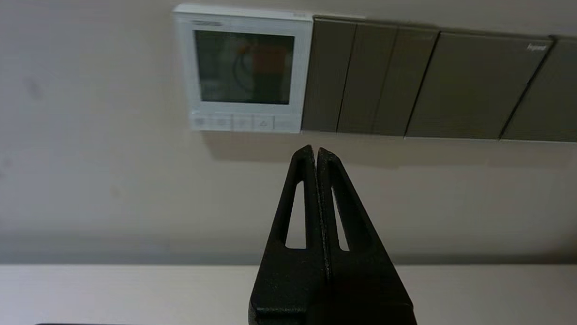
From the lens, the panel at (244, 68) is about 207 millimeters away.
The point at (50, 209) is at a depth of 306 millimeters.
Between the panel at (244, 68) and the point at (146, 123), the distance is 100 millimeters.
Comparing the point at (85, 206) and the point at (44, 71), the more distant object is the point at (85, 206).
